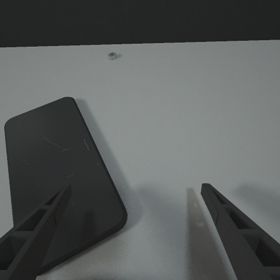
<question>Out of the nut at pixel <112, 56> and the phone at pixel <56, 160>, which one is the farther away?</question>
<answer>My answer is the nut.</answer>
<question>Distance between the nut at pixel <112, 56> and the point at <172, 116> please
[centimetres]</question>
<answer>About 12.5cm apart.</answer>
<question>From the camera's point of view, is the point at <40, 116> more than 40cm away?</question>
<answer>no</answer>
